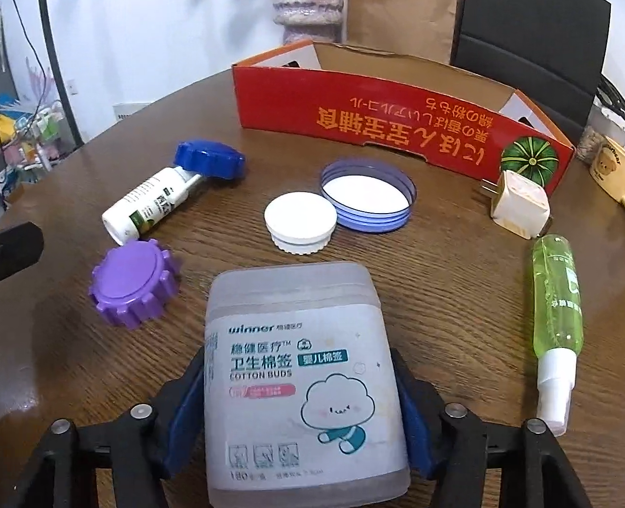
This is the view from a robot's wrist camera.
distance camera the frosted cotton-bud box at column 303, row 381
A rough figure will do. 8 centimetres
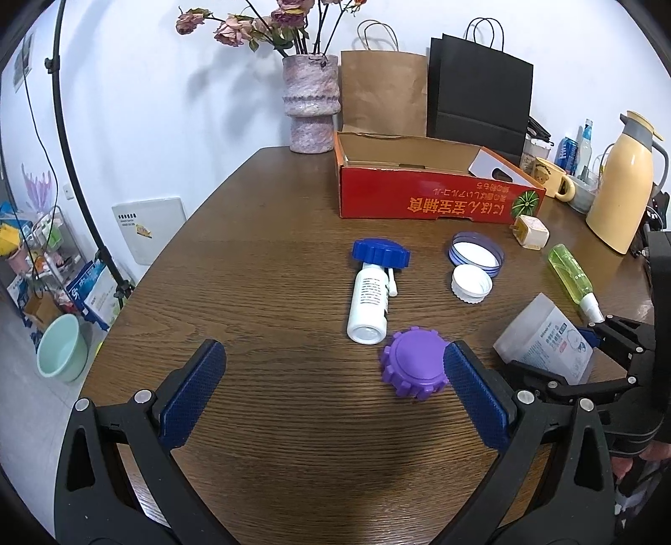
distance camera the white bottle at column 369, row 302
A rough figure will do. 18 centimetres
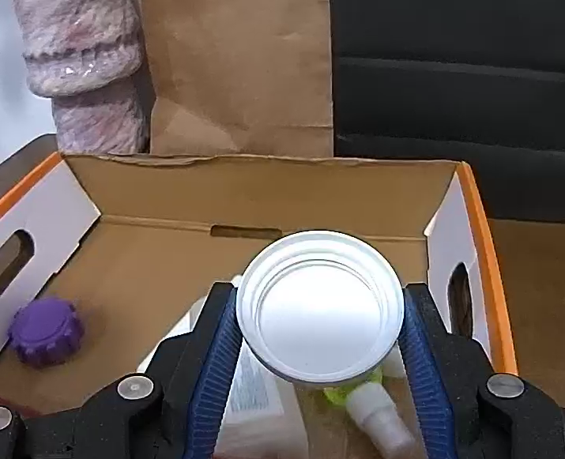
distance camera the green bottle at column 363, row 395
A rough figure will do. 23 centimetres
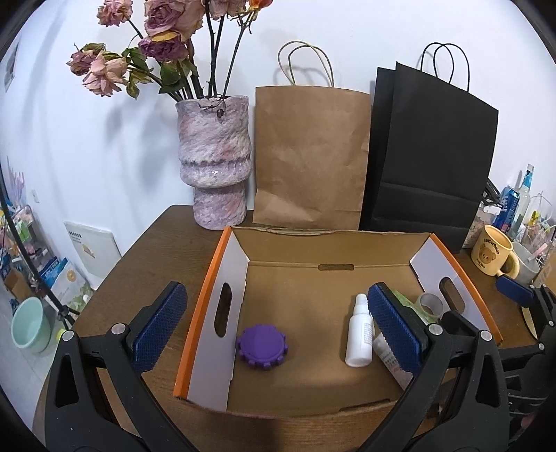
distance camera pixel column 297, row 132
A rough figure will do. 34 centimetres
